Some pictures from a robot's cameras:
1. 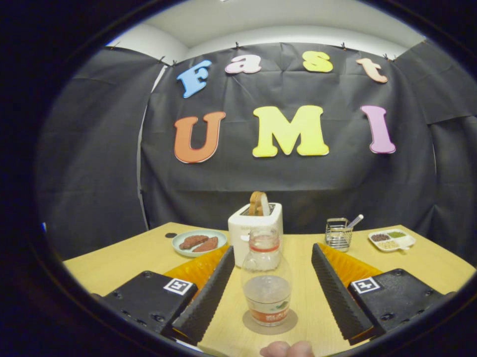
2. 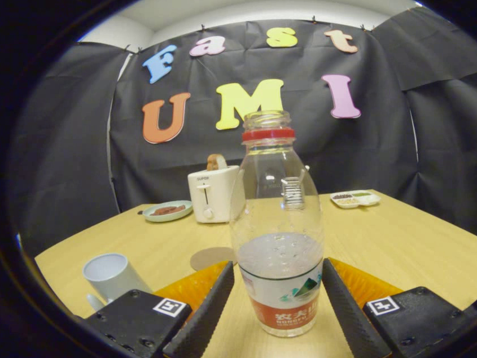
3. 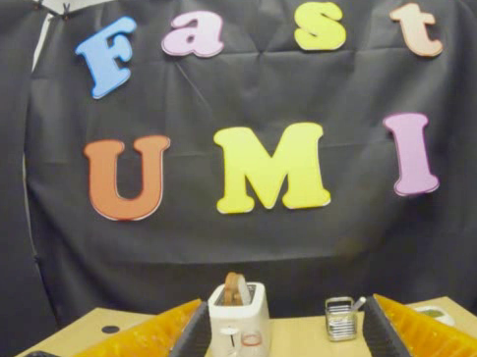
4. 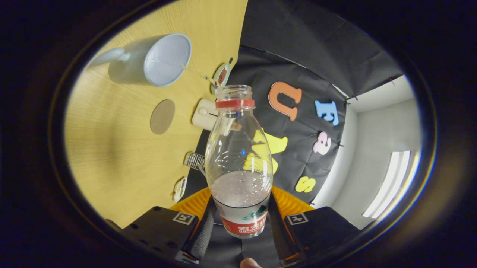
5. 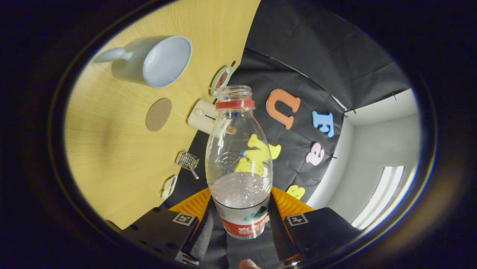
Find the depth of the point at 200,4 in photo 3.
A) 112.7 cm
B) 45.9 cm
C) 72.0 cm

A

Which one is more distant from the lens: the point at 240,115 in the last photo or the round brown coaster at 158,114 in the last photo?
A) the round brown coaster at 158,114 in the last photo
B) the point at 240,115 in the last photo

A

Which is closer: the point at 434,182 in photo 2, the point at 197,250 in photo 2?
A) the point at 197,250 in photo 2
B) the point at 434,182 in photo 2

A

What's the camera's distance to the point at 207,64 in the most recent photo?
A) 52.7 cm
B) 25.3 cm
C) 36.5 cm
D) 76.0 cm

C

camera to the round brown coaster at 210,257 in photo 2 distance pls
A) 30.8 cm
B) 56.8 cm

A

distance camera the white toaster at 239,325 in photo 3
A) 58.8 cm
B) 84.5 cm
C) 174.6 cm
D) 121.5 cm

A

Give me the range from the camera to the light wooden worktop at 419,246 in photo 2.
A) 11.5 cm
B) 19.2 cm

B

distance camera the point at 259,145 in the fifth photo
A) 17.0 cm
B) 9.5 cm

B

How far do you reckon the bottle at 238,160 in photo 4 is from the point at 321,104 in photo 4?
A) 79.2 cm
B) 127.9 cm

B

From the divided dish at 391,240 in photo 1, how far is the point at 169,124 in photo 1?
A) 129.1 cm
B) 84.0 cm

A

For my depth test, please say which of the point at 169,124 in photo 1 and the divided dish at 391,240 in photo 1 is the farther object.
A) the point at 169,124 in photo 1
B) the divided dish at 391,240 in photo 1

A

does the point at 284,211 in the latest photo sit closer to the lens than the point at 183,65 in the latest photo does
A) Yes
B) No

A

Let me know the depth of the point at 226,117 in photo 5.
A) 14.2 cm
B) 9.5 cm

B

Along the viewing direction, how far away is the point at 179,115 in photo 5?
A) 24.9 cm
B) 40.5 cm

B

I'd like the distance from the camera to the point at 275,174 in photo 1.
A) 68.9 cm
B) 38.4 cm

A

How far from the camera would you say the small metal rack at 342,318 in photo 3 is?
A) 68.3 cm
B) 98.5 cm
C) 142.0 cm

A

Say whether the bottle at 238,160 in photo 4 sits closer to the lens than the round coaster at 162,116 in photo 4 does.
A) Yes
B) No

A

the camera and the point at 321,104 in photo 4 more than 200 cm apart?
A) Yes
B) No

B

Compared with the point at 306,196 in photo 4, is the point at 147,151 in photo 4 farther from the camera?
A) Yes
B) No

B

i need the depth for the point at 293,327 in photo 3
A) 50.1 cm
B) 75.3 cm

B

